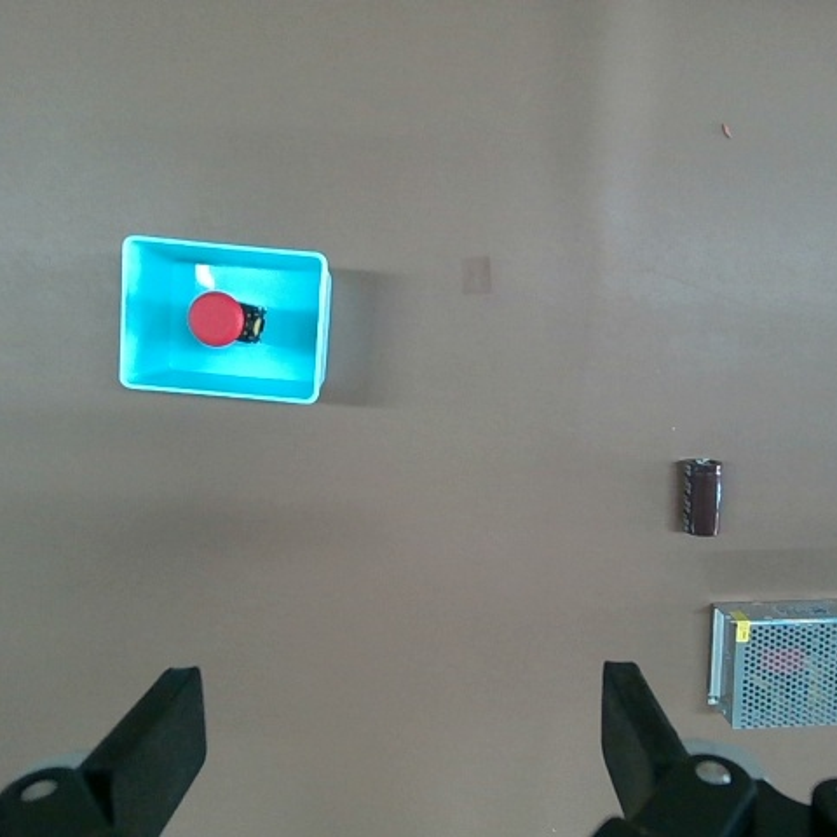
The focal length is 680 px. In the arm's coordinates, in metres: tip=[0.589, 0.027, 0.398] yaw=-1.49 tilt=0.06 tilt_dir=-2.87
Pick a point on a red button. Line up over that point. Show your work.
Red button: pixel (213, 313)
Going straight down, the gripper lands at: (432, 426)
Error right in the picture ≈ -0.150 m
Error up in the picture ≈ 0.097 m
Picture right, in the arm's axes = (cos(yaw), sin(yaw)) = (cos(-1.49), sin(-1.49)) = (0.081, -0.997)
Picture up, in the arm's axes = (-sin(yaw), cos(yaw)) = (0.997, 0.081)
Move = error right · picture right + error up · picture up = -0.150 · (0.081, -0.997) + 0.097 · (0.997, 0.081) = (0.085, 0.157) m
New position = tip + move = (0.589, 0.027) + (0.085, 0.157) = (0.674, 0.184) m
Length of the move = √(0.085² + 0.157²) = 0.179 m
Lined up before moving (within 0.02 m)? 0.179 ≥ 0.02, so no
